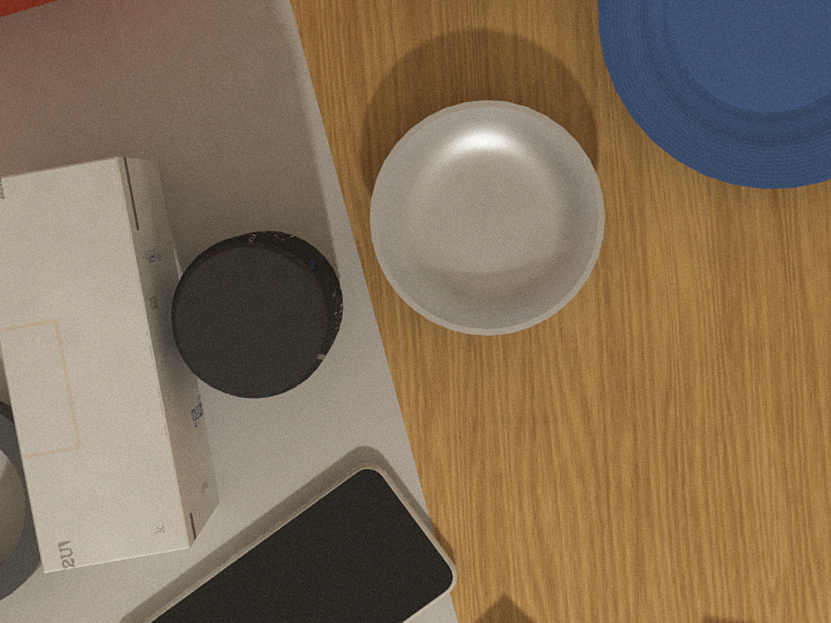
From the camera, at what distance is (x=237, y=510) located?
2.643ft

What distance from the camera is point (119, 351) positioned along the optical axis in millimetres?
694

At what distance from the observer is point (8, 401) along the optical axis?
0.802 meters

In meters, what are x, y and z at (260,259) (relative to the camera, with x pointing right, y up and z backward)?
(-0.065, 0.022, -0.701)

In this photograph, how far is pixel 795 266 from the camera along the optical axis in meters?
0.796

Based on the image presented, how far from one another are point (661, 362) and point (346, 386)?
15.2 cm

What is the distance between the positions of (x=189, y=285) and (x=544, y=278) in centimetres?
17.8

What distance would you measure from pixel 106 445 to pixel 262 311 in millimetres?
85

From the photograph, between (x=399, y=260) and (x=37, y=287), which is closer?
(x=37, y=287)

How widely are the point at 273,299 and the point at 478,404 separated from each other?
14.3 centimetres

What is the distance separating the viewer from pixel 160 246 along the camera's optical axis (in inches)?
29.91

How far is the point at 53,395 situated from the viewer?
0.695 metres

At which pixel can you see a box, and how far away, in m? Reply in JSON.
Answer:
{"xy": [99, 365], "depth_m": 0.694}

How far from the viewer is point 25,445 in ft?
2.286

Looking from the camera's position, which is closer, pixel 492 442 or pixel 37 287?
pixel 37 287

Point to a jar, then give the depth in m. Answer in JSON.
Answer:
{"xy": [257, 313], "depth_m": 0.703}

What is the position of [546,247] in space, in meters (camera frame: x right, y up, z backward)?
(0.062, 0.030, -0.791)

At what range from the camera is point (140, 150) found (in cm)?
79.3

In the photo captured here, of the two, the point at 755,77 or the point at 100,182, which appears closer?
the point at 100,182
